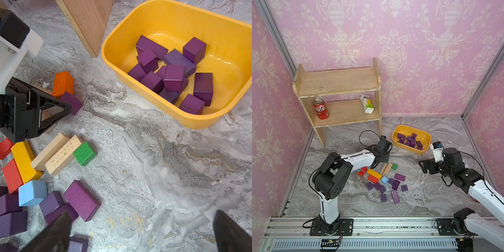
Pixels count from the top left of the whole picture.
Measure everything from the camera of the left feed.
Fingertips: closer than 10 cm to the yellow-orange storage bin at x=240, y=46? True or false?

False.

